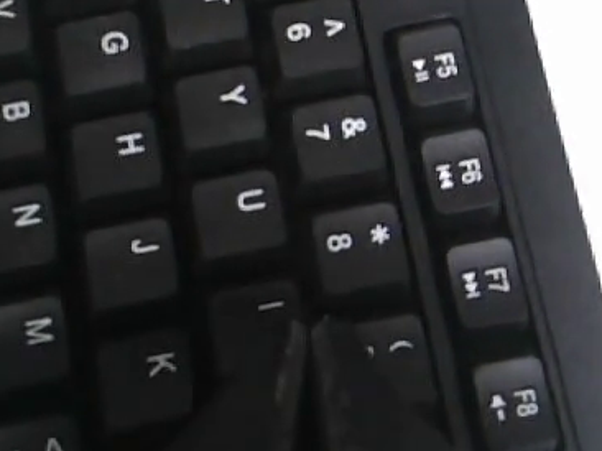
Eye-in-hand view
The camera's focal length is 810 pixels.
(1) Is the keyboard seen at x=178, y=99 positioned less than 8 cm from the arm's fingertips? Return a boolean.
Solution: true
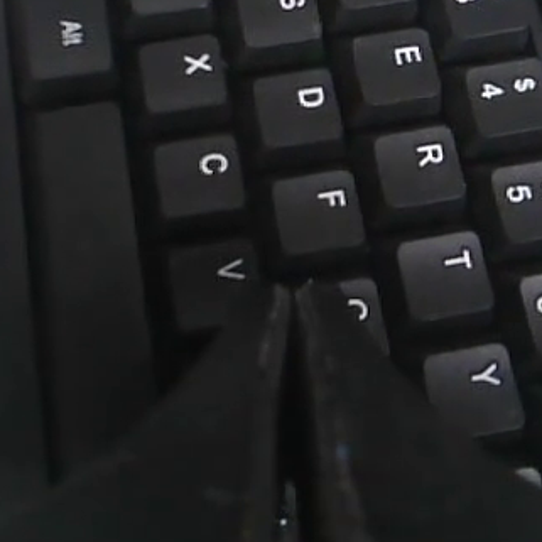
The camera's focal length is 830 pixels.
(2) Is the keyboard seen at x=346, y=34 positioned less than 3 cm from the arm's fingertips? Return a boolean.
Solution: false
